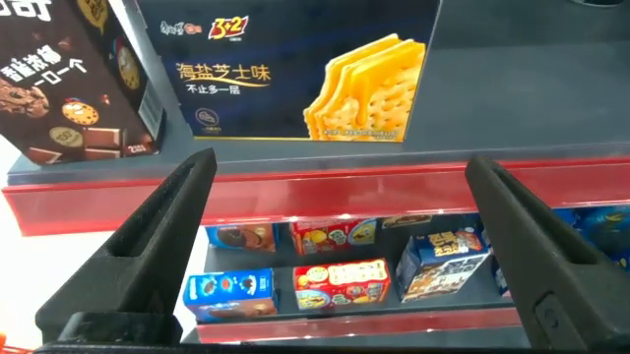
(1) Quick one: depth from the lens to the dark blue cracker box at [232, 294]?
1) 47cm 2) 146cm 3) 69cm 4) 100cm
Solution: 1)
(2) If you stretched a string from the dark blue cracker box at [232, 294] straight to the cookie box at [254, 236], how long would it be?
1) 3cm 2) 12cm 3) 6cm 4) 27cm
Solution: 2)
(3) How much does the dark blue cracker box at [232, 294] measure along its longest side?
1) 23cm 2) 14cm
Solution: 2)
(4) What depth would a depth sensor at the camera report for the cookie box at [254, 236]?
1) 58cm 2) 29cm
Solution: 1)
